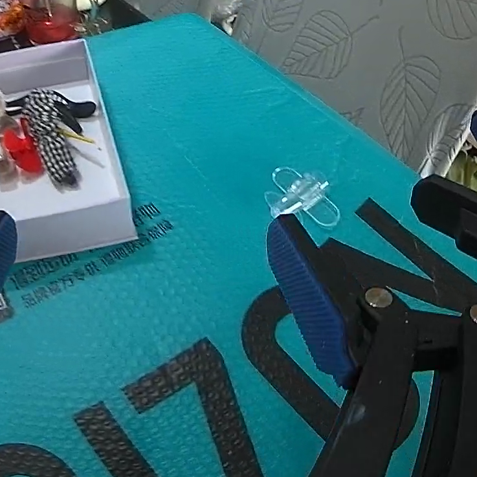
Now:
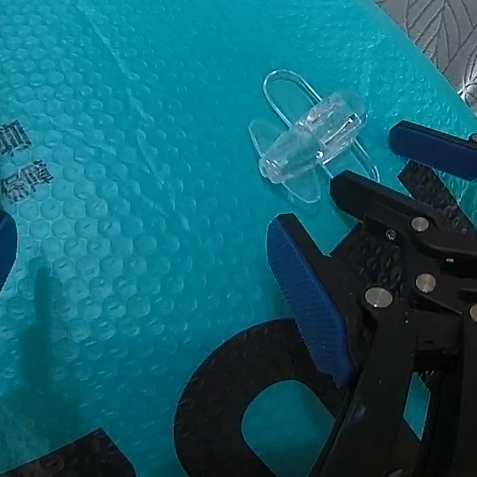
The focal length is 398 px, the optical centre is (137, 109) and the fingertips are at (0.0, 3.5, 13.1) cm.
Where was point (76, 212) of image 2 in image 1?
[186, 240]
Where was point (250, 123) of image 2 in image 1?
[265, 193]
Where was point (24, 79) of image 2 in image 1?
[150, 183]
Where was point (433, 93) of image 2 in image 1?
[378, 164]
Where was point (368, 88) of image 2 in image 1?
[335, 167]
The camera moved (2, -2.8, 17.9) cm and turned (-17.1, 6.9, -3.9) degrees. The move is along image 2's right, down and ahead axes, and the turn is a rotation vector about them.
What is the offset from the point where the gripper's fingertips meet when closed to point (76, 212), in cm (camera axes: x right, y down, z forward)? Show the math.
Same point in image 1: (186, 240)
Lens distortion: too large to triangulate
Depth by eye ~ 14.7 cm
Right of the camera ~ -2.4 cm
Down from the camera ~ 3.9 cm
Offset = (right, down, depth) - fingertips = (-2.4, 3.9, 14.7) - (0.0, 3.5, 13.1) = (-2.4, 0.4, 1.6) cm
Is that point where the fingertips would close? maybe
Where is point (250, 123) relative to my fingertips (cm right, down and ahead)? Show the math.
Same point in image 1: (265, 193)
Lens distortion: too large to triangulate
Depth by eye ~ 17.5 cm
Right of the camera = (x - centre x) * depth / focal length = (250 - 137) * 17.5 / 398 = 5.0 cm
Down from the camera = (y - centre y) * depth / focal length = (123 - 109) * 17.5 / 398 = 0.6 cm
Offset = (right, down, depth) - fingertips = (5.0, 0.6, 17.5) - (0.0, 3.5, 13.1) = (5.0, -2.9, 4.4) cm
Is that point where the fingertips would close? no
